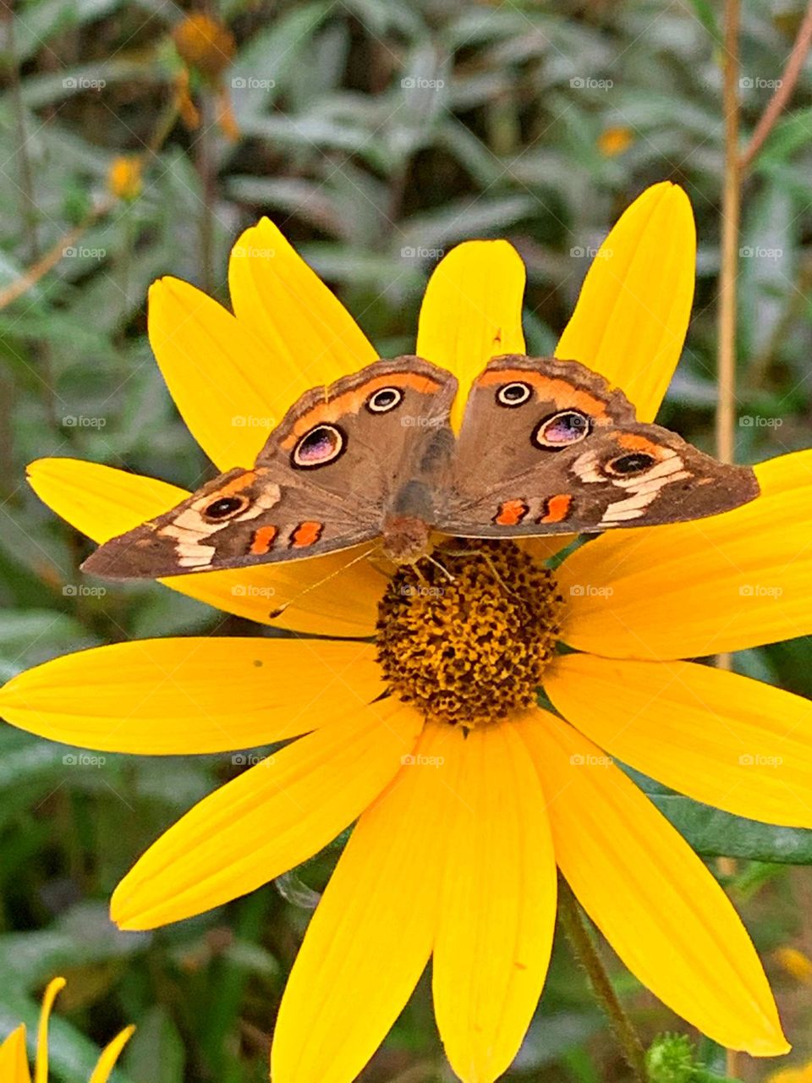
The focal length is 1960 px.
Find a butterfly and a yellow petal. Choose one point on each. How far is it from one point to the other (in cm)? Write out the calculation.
Butterfly: at (434, 474), depth ≈ 14.5 cm
Yellow petal: at (220, 589), depth ≈ 14.6 cm
Difference in the image plane ≈ 1.8 cm
Depth difference = 14.6 - 14.5 = 0.1 cm
Total distance = sqrt(difference in the image plane^2 + depth difference^2) = sqrt(1.8^2 + 0.1^2) = 1.8 cm
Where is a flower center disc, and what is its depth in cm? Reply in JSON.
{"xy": [469, 631], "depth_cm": 14.4}
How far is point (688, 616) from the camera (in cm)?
14.1
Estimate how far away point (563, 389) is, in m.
0.141
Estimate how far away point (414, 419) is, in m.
0.147
